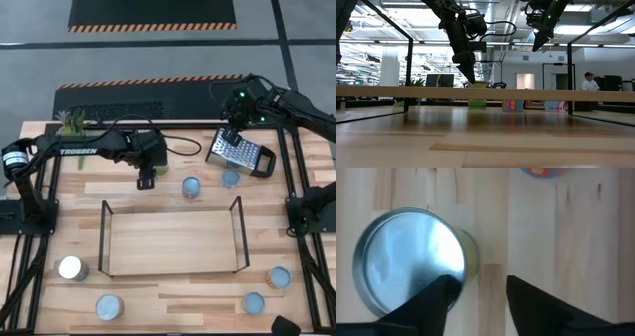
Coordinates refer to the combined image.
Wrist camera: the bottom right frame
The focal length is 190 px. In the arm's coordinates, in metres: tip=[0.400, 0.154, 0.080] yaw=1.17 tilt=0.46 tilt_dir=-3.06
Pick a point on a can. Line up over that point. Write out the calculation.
Can: at (409, 263)
Where the gripper would land: (489, 273)
Offset right in the image ≈ -0.036 m
Offset up in the image ≈ 0.012 m
Image right, in the arm's axes = (cos(yaw), sin(yaw)) = (cos(1.17), sin(1.17)) = (0.390, 0.921)
Image up, in the arm's axes = (-sin(yaw), cos(yaw)) = (-0.921, 0.390)
Move = offset right · image right + offset up · image up = -0.036 · (0.390, 0.921) + 0.012 · (-0.921, 0.390) = (-0.025, -0.028) m
New position = tip + move = (0.400, 0.154) + (-0.025, -0.028) = (0.375, 0.126) m
Distance to move = √((-0.025)² + (-0.028)²) = 0.038 m
Already lined up (within 0.02 m)? 0.038 ≥ 0.02, so no
